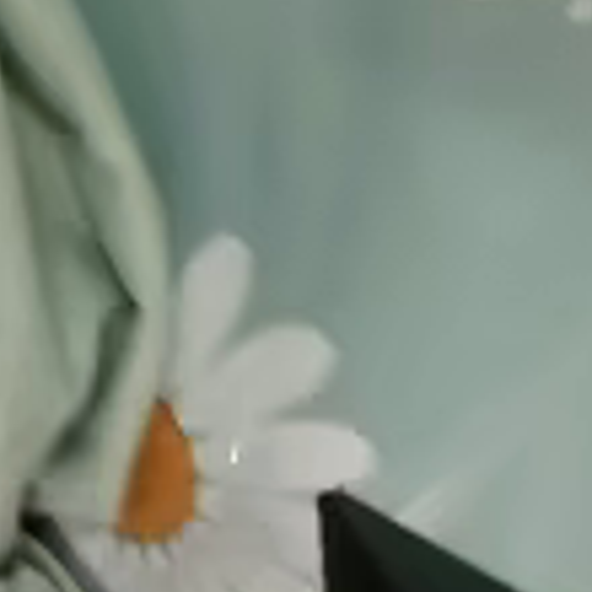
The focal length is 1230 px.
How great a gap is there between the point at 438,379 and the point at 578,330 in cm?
2.6

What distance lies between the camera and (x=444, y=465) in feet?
0.70

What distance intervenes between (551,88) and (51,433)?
118 millimetres

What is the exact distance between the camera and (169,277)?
0.24 meters

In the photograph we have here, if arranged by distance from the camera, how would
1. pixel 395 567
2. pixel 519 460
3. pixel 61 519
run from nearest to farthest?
pixel 395 567
pixel 519 460
pixel 61 519

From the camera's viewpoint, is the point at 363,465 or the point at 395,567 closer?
the point at 395,567

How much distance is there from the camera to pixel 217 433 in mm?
242

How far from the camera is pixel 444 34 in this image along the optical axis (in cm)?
19.6

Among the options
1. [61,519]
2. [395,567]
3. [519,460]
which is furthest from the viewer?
[61,519]

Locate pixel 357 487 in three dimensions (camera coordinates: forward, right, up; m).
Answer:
(0.226, 0.011, -0.034)

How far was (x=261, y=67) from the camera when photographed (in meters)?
0.22

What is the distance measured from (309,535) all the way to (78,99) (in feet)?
0.30

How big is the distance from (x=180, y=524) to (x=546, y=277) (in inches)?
3.88

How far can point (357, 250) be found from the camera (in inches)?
8.43

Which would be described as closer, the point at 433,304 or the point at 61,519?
the point at 433,304

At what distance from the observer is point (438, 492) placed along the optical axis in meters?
0.22

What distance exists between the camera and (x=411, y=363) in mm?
213

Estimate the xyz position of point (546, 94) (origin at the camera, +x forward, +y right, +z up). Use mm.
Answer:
(190, 36, 30)

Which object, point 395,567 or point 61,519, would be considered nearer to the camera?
point 395,567

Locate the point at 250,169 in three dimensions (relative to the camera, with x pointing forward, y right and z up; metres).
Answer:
(0.223, -0.008, 0.023)

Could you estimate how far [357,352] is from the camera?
8.62 inches

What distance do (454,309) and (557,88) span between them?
0.04m

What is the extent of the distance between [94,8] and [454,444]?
104 mm
